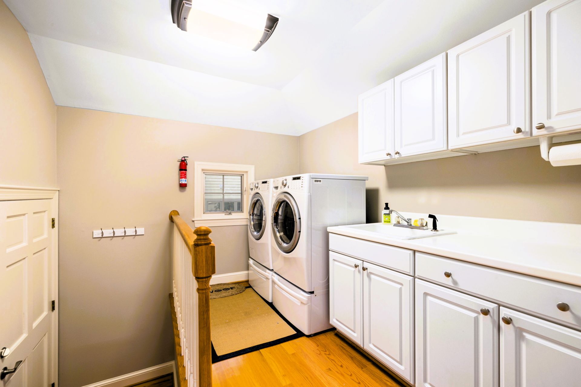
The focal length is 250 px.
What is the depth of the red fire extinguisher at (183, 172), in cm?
296.1
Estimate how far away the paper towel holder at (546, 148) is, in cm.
124.0
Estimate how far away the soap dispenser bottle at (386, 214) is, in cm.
229.2
